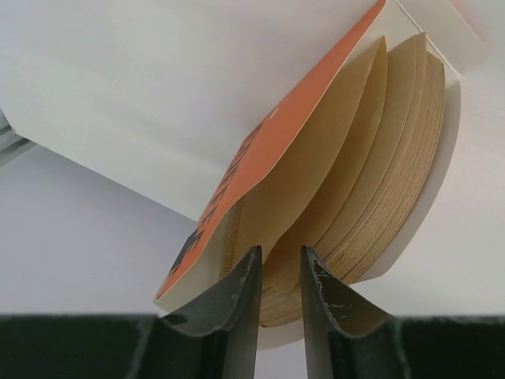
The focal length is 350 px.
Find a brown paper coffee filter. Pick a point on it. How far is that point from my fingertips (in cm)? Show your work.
Where the fingertips would meet: at (281, 250), depth ≈ 14.9 cm
Brown paper coffee filter: at (281, 269), depth ≈ 16.2 cm
Ahead = object depth - fingertip depth = 16.2 - 14.9 = 1.3 cm
Right of the fingertips ≈ 0.0 cm
Down from the fingertips ≈ 1.0 cm
Distance = √(ahead² + right² + down²) = √(1.3² + 0.0² + 1.0²) = 1.6 cm
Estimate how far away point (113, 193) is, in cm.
41.0
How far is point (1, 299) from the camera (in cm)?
31.9
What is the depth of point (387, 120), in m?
0.148
